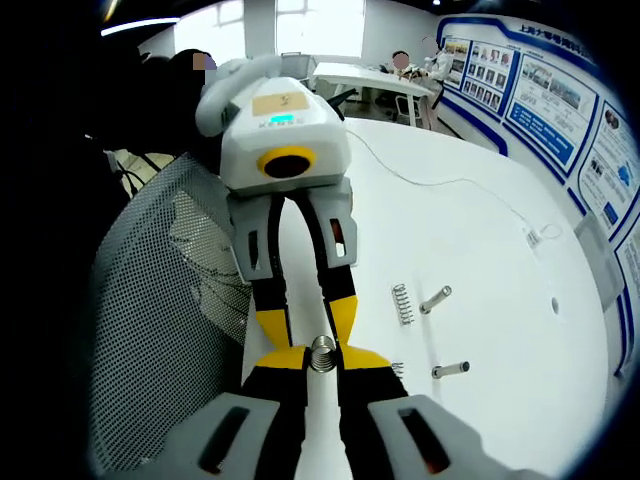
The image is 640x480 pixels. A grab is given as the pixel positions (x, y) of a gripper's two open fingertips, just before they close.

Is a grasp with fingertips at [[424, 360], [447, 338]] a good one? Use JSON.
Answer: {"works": false, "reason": "misses"}

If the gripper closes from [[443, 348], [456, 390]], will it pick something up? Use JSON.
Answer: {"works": true}

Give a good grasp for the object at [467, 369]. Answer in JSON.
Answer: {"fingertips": [[435, 380], [462, 360]]}

